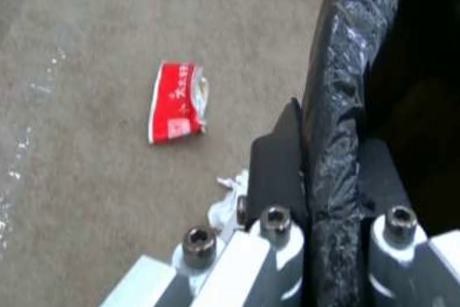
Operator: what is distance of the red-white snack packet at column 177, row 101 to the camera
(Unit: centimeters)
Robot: 68.2 cm.
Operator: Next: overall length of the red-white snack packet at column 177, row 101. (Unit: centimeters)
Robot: 14.4 cm.
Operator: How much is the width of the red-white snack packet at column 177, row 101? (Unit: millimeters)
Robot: 95 mm.
